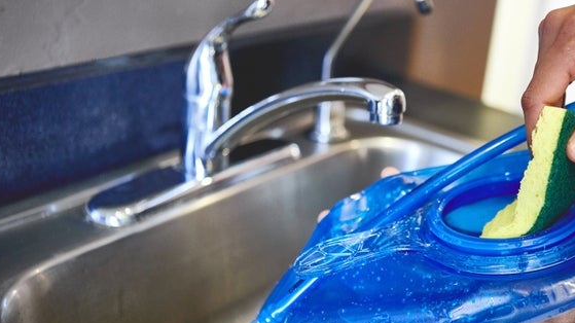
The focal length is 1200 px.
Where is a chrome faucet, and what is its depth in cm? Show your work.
Pixel: (228, 129)
Endpoints: (90, 203), (376, 79)
Span in the image = sqrt((376 - 90)^2 + (203 - 79)^2) = 312 px
Real span: about 27.9 cm
Depth = focal length * real span / span in the image = 1200 * 27.9 / 312 = 107.3 cm
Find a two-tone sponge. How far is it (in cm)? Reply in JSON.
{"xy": [545, 179], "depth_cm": 82.8}
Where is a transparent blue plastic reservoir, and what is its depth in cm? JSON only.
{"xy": [430, 280], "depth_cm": 85.1}
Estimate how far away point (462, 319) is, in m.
0.824
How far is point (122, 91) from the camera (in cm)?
110.6
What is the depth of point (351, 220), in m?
0.939
